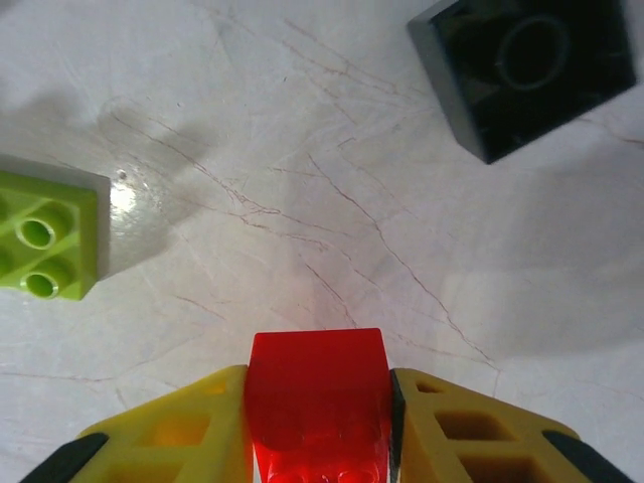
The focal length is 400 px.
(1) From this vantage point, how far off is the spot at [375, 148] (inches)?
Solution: 4.1
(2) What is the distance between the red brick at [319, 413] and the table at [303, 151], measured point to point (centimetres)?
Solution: 6.4
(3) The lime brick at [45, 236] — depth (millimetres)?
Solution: 102
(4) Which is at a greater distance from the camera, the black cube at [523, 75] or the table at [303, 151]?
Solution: table
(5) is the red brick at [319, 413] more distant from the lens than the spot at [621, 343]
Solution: no
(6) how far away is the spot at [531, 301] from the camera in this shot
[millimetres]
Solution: 130
